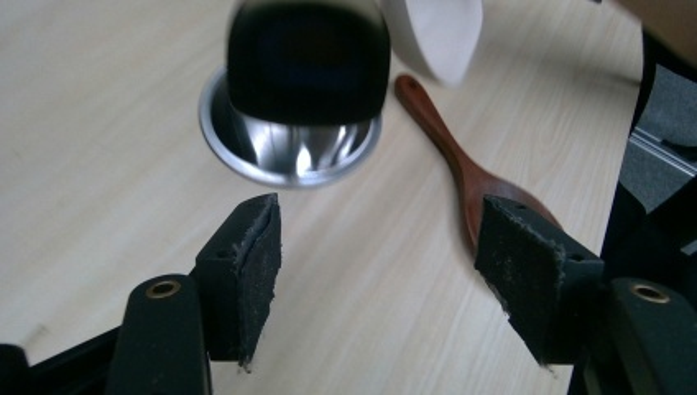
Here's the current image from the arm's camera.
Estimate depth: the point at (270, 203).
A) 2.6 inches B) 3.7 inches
B
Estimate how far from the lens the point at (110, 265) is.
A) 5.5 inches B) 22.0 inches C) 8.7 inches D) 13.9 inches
C
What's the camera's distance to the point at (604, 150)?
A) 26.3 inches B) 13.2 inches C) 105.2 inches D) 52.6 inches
B
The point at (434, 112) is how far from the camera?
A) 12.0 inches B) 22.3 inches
A
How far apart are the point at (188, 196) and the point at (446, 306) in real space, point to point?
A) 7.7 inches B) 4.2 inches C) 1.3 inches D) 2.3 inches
A
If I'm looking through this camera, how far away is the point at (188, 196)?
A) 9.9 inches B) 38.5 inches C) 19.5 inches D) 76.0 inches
A
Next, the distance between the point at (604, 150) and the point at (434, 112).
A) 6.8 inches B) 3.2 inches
A
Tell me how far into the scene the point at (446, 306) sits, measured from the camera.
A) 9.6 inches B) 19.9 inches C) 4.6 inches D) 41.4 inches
A
